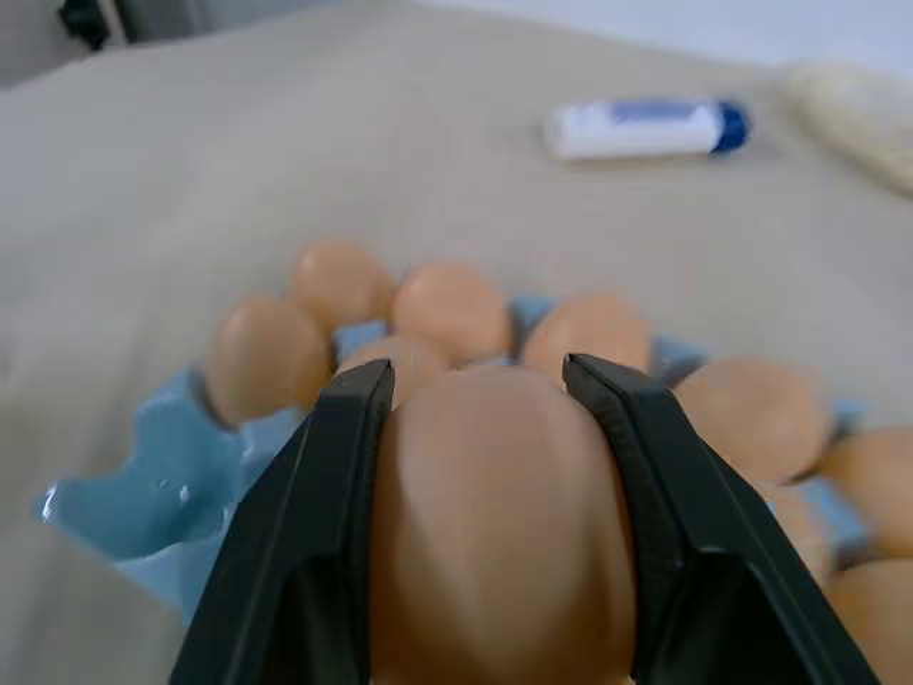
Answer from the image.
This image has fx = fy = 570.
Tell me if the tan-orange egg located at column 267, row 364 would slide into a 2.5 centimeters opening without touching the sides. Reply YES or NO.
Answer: NO
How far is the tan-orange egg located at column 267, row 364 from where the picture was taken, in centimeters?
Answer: ~18.7 centimeters
